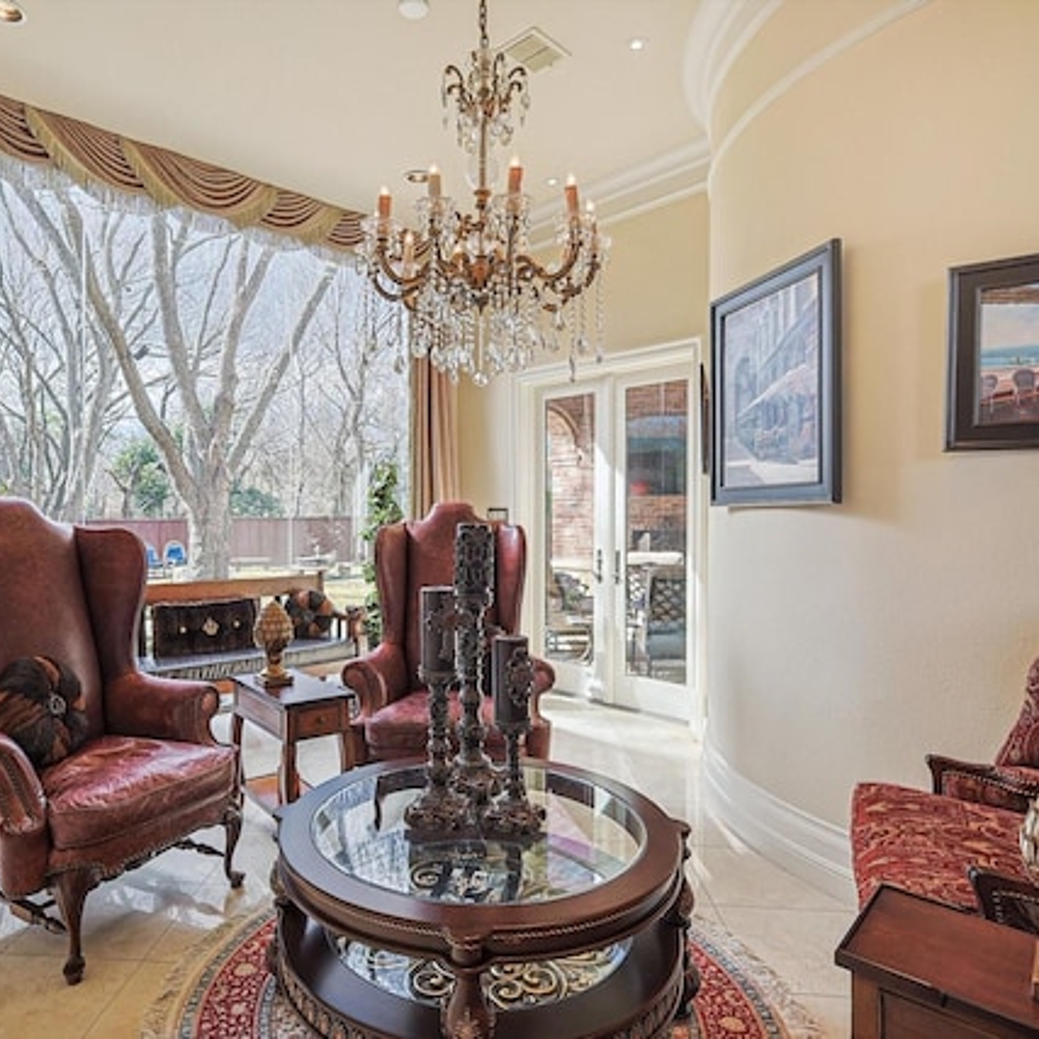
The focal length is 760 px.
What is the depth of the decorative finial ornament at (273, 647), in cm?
331.8
